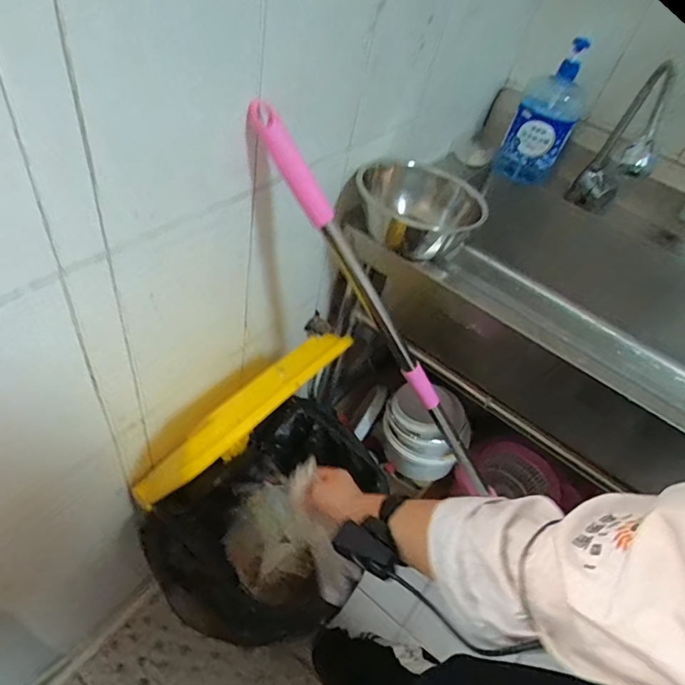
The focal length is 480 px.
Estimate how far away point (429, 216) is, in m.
0.74
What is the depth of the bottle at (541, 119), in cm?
98.1
